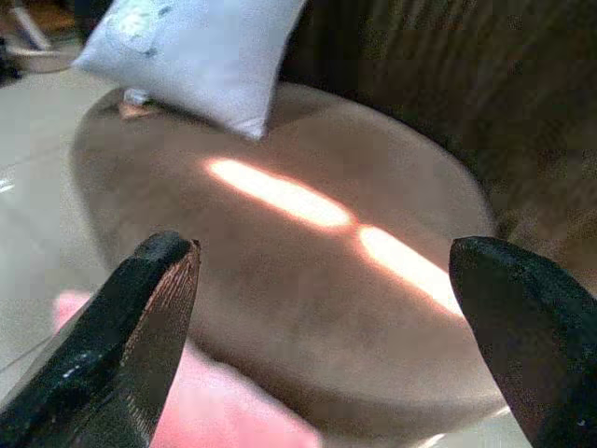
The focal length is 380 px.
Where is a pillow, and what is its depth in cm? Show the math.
Pixel: (203, 56)
Endpoints: (105, 16), (277, 68)
Span in the image = √((277 − 105)² + (68 − 16)²) = 180 px
Real span ≈ 23.3 cm
Depth = focal length × real span ÷ span in the image = 380 × 23.3 ÷ 180 = 49.2 cm
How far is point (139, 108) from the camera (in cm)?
53.4
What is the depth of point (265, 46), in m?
0.505
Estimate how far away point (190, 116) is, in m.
0.531
